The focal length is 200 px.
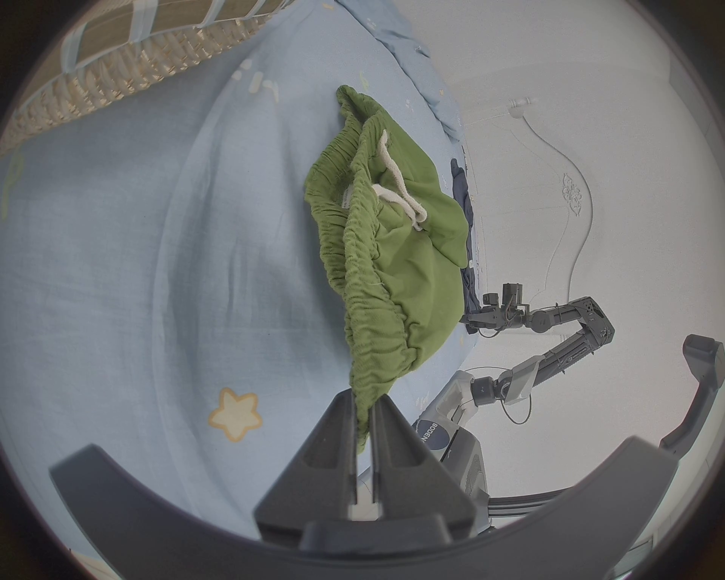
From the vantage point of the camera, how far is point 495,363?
834 millimetres

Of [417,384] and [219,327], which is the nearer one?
[219,327]

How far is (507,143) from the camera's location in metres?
0.79

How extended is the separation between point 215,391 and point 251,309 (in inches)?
2.16

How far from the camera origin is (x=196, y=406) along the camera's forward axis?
0.261ft

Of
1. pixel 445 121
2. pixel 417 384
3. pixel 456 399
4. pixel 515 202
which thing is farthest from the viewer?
pixel 515 202

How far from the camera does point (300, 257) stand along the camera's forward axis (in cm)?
14.3

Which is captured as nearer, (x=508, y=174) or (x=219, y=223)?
(x=219, y=223)

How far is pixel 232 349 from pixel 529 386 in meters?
0.65

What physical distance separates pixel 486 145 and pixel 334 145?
1265 mm

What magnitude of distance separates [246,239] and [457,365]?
2.050 ft

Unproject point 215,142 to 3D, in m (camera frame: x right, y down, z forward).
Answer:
(-0.093, -0.093, 0.086)

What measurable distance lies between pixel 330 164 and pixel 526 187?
1.14 meters

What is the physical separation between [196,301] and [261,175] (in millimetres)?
93

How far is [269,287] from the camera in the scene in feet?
0.40

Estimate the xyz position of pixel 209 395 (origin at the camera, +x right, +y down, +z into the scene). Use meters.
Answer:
(-0.089, 0.061, 0.086)

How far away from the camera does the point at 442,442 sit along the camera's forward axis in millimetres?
261

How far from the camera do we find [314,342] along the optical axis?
0.15 m

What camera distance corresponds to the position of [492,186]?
86.6 cm

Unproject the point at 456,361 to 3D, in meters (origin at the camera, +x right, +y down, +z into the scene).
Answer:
(0.285, 0.217, 0.539)

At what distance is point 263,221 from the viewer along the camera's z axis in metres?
0.12

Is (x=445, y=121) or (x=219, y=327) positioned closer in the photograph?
(x=219, y=327)

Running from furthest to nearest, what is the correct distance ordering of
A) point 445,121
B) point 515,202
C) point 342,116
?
point 515,202, point 445,121, point 342,116
